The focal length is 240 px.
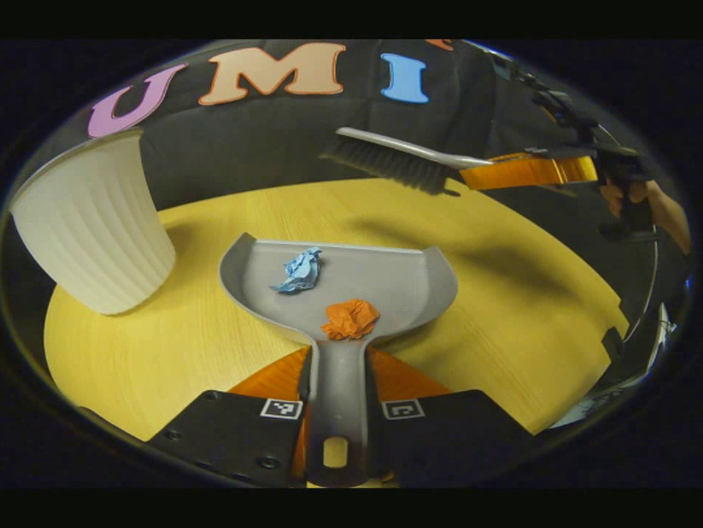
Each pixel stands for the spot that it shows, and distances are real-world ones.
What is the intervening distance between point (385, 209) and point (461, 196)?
10.05 inches

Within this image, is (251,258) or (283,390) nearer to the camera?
(283,390)

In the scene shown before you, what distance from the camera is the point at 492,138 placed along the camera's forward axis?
1.926ft

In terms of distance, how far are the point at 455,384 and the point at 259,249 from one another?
0.237m

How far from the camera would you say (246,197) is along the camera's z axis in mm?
433

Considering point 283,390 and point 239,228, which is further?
point 239,228

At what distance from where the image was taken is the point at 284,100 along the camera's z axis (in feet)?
1.061

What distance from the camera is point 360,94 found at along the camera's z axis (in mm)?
373

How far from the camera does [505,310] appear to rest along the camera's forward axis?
20.6 centimetres

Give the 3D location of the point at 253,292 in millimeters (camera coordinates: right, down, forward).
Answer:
(-89, 29, 195)

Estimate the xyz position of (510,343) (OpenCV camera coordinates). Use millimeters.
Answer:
(152, 83, 168)

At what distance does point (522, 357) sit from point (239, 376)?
0.242 metres

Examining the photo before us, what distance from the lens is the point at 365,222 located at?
1.146 feet

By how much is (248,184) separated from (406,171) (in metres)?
0.393

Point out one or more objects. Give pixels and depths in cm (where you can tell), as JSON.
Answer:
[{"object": "ribbed white garbage bin", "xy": [94, 220]}, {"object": "grey dustpan", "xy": [387, 275], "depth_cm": 22.8}, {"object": "orange scrap", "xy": [349, 319], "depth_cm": 16.8}, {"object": "blue paper scrap", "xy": [299, 270], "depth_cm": 20.5}]

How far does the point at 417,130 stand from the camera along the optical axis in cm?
49.7

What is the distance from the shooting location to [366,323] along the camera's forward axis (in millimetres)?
171

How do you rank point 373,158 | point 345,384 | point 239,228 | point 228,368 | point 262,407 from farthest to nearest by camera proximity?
point 239,228
point 373,158
point 228,368
point 345,384
point 262,407
